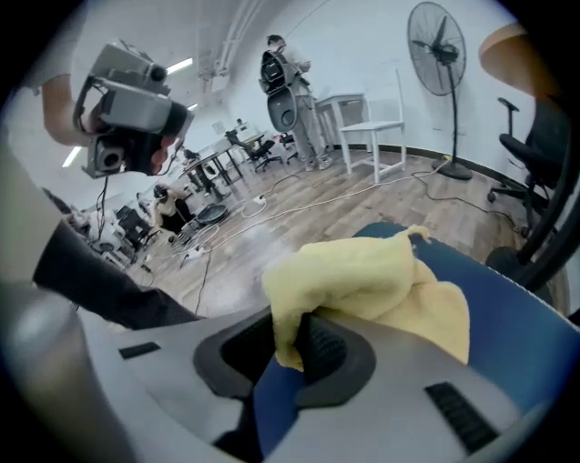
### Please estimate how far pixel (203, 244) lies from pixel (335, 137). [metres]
2.36

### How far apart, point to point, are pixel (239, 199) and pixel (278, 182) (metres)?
0.58

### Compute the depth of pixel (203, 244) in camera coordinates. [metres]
1.27

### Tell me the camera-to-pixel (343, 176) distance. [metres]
1.23

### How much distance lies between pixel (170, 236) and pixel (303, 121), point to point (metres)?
2.50

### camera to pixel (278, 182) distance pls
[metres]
1.70

